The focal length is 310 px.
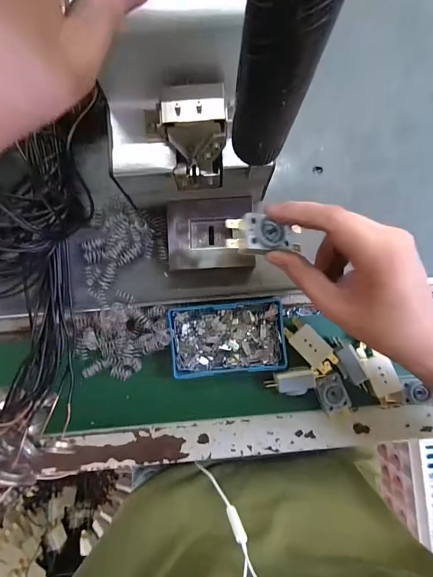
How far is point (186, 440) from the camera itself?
32.4 cm

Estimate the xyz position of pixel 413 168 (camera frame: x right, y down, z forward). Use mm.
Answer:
(198, -121, 314)

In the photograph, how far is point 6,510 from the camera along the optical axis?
674 mm

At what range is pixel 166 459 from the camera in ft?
1.06

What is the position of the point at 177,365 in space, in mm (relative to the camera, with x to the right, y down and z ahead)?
(-41, 79, 322)

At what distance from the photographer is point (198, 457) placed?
1.059 feet

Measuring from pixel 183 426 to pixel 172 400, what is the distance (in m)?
0.03

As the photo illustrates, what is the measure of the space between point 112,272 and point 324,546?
0.30m

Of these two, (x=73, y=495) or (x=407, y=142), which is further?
(x=73, y=495)

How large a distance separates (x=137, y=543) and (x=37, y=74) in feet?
1.02

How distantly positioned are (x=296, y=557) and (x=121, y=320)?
0.25m

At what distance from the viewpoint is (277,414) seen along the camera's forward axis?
32.8cm

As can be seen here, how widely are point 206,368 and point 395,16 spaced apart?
0.43 m

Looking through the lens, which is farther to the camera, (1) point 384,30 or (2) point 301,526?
(1) point 384,30

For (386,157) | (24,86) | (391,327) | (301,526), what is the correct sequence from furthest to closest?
(386,157) → (301,526) → (391,327) → (24,86)

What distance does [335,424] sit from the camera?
0.32 meters

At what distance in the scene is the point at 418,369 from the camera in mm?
208

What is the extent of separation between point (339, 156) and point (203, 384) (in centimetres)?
27.9

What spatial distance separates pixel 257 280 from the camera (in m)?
0.31

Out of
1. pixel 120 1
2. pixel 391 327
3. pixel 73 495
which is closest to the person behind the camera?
pixel 120 1

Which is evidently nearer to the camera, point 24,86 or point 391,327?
point 24,86

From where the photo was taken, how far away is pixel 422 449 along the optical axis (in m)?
0.53

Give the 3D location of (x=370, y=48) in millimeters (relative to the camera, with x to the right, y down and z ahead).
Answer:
(166, -258, 335)
